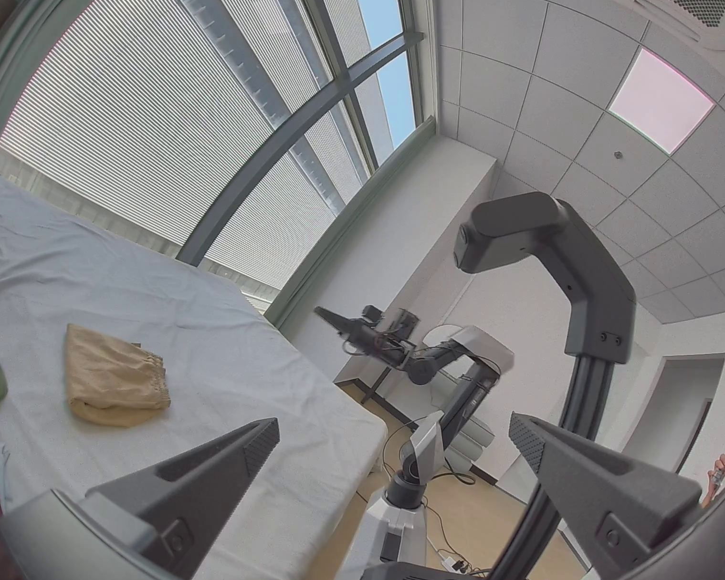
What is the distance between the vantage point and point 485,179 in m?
2.357

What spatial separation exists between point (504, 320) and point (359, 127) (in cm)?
246.8

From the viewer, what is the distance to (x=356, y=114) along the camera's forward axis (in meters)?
1.780

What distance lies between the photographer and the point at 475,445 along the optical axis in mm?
1926

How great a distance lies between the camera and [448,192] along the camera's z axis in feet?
7.527

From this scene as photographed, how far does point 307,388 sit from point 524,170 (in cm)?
277.3

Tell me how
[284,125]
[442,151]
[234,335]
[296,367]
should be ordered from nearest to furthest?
[234,335] → [296,367] → [284,125] → [442,151]

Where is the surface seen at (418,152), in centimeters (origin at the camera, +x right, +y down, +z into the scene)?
(59.2, -151.8, 246.5)

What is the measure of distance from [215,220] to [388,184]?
1.670 metres

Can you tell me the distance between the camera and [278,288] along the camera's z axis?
7.451 feet

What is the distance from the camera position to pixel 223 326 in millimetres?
1034

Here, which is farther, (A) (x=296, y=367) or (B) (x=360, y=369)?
(B) (x=360, y=369)

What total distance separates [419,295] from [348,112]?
1995 mm

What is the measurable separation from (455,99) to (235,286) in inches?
102.10

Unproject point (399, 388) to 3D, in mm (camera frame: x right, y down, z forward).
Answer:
(415, 1138, 2698)

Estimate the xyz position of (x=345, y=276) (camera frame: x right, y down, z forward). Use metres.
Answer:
(-0.158, -0.123, 2.310)

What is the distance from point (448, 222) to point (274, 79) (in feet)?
6.029

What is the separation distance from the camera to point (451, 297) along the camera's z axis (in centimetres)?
273.8

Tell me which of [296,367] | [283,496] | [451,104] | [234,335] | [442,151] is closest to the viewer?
[283,496]

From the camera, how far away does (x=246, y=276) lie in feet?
6.225

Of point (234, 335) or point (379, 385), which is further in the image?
point (379, 385)

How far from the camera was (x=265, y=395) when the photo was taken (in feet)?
2.603
